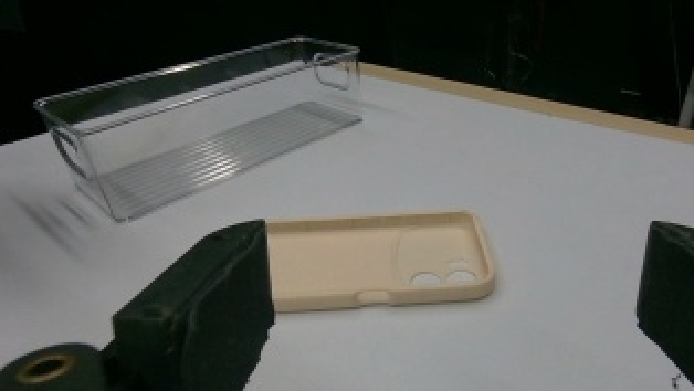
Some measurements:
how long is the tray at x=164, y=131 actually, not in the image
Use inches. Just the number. 10.1
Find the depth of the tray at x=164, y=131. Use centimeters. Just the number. 35.5
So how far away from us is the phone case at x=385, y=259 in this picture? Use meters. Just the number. 0.302
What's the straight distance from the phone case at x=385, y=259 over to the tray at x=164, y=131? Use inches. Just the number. 7.7
